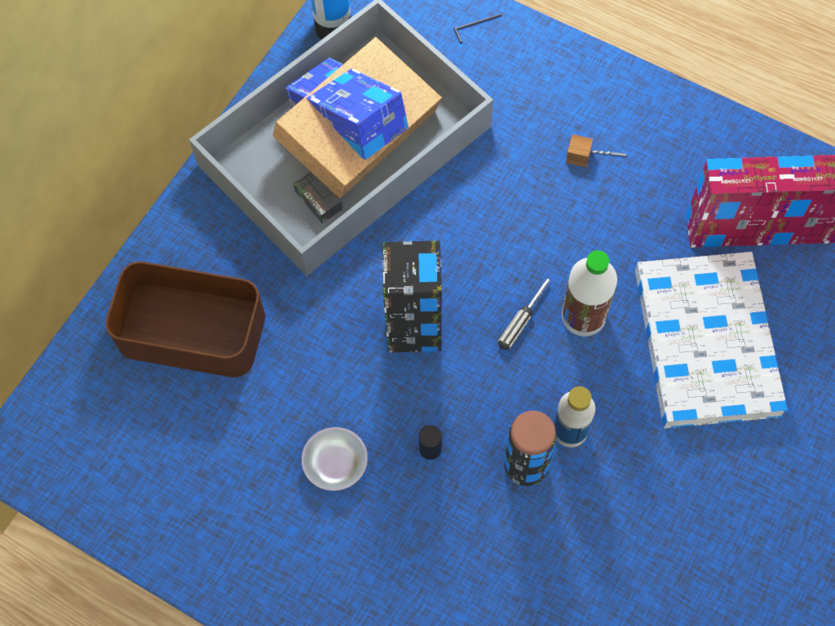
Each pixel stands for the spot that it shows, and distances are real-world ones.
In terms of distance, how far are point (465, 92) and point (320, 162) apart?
26.2cm

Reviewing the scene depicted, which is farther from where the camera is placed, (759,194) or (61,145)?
(61,145)

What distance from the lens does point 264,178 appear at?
6.436 ft

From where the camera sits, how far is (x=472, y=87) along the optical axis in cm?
193.9

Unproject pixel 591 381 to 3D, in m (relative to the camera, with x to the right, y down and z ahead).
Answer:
(0.248, 0.098, 1.823)

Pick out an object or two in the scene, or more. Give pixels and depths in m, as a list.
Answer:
- box [353, 106]: 1.877 m
- cylinder [430, 442]: 1.729 m

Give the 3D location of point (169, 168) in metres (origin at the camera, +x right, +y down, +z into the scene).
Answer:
(-0.440, -0.256, 2.265)

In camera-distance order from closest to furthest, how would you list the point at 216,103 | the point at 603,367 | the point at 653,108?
1. the point at 603,367
2. the point at 653,108
3. the point at 216,103

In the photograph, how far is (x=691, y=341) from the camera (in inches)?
71.44

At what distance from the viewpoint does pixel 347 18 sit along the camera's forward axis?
2.032 m

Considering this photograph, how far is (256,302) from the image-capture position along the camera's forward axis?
180.0cm

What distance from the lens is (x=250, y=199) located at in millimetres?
1866

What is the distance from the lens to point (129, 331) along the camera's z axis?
73.32 inches

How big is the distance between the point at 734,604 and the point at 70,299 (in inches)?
46.63

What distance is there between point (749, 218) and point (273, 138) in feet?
2.397

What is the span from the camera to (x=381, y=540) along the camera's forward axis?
68.31 inches

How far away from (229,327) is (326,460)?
251 mm

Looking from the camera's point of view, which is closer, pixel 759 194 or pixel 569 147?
pixel 759 194
